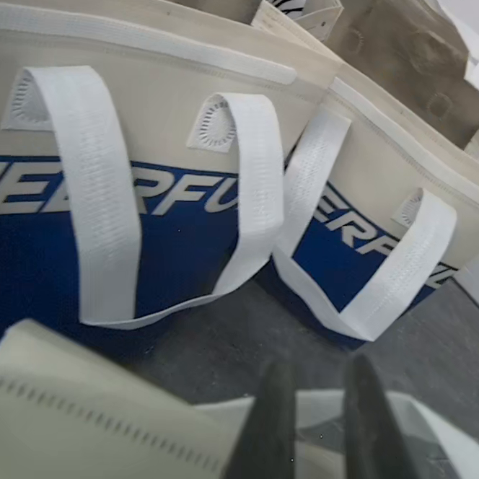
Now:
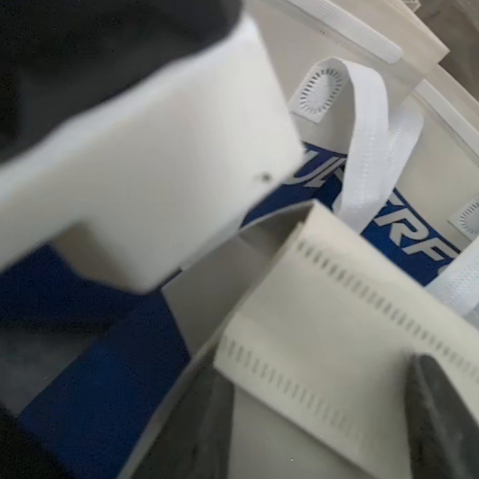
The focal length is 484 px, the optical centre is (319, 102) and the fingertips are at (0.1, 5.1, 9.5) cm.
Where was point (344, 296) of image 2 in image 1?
[52, 414]
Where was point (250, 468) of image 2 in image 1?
out of view
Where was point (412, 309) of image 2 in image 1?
[129, 415]
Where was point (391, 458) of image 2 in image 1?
out of view
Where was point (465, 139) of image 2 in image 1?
[393, 137]
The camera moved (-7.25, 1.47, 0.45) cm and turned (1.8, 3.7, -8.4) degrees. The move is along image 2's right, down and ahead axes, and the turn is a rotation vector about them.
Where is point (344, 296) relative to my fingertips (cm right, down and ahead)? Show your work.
In image 1: (52, 414)
Lens distortion: small
Without the rotation = (52, 414) rotated by (-1.8, -3.7, 8.4) degrees = (-44, 402)
Shift in x = -44 - 344 = -388 px
Pixels from centre = -44 - 319 = -363 px
Depth = (focal length × move right - pixels from centre × move ahead) / shift = (484 × (-7.25) - (-363) × 0.45) / (-388) = (-3509 - (-163.35)) / (-388) = -3345.65 / (-388) = 8.6 cm
Right of the camera ≈ 0.4 cm
Down from the camera ≈ 3.2 cm
Offset = (right, down, depth) - fingertips = (0.4, 3.2, 8.6) - (0.1, 5.1, 9.5) = (0.3, -1.9, -0.9) cm
Between the fingers? no
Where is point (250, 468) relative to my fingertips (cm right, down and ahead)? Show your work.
In image 1: out of view, so can't triangulate
Estimated depth ≈ 8.6 cm
Right of the camera ≈ -1.2 cm
Down from the camera ≈ 6.1 cm
Offset = (right, down, depth) - fingertips = (-1.2, 6.1, 8.6) - (0.1, 5.1, 9.5) = (-1.3, 1.0, -0.9) cm
Between the fingers? yes
